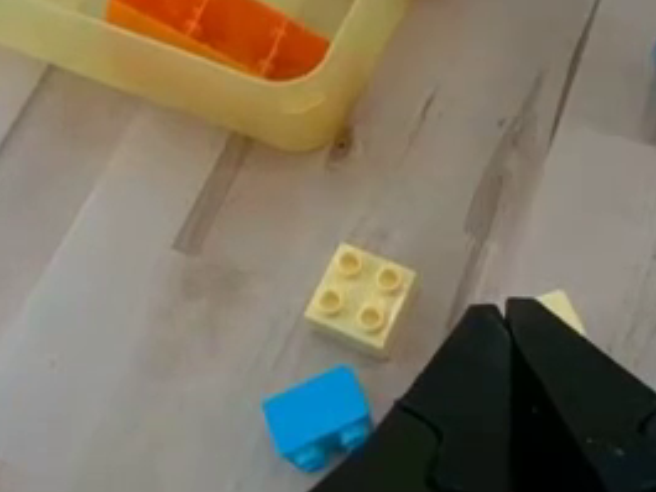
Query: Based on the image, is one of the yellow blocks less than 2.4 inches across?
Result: Yes.
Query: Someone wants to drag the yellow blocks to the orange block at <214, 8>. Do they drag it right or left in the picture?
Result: left
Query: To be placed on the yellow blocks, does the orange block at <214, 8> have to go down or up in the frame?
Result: down
